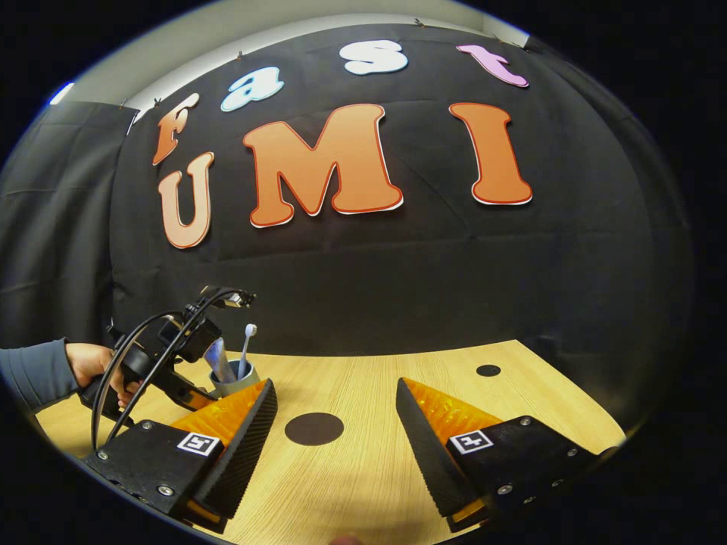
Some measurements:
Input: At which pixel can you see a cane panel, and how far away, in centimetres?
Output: Not visible
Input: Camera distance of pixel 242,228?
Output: 55.1 cm
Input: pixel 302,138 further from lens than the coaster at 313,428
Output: Yes
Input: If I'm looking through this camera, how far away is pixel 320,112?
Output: 45.7 cm
